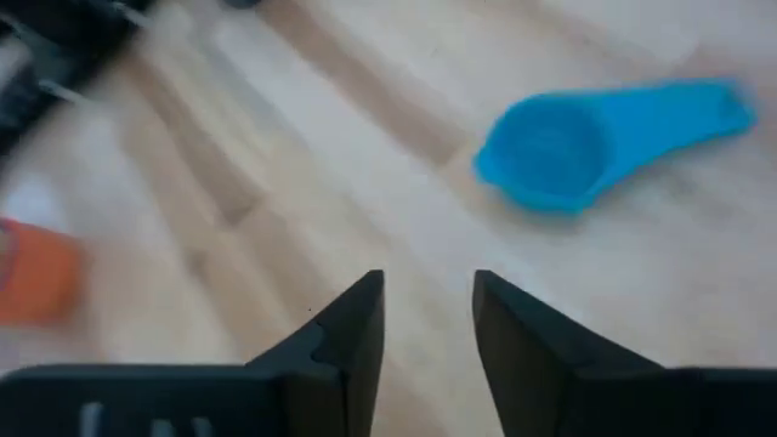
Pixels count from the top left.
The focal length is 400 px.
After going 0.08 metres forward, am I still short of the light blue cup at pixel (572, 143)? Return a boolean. true
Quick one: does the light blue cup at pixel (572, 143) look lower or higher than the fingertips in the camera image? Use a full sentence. In the camera image, the light blue cup at pixel (572, 143) appears higher than the fingertips.
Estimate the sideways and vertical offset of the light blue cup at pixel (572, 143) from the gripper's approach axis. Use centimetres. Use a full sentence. The sideways and vertical offset from the gripper's axis to the light blue cup at pixel (572, 143) is 8.0 centimetres right and 2.3 centimetres up.
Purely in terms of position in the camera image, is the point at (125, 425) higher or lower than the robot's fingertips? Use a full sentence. The point at (125, 425) is lower in the camera image.
